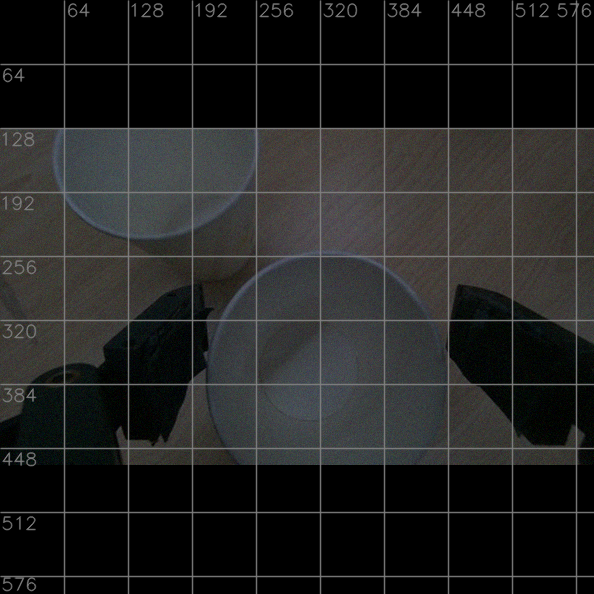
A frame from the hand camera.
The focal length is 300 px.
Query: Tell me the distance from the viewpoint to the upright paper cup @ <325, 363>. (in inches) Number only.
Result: 5.5
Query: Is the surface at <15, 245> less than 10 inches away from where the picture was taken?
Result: yes
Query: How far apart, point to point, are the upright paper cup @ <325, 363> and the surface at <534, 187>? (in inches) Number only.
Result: 7.2
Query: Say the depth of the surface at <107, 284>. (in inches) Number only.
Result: 6.9
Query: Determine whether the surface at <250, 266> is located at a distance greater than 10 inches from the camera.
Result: no
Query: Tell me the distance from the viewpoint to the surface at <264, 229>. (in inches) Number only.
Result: 7.3
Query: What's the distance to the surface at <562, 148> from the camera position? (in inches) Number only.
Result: 8.1
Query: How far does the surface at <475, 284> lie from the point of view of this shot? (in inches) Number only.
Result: 7.0
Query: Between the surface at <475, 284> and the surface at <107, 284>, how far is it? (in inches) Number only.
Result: 8.5
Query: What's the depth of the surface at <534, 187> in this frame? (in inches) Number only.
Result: 7.7
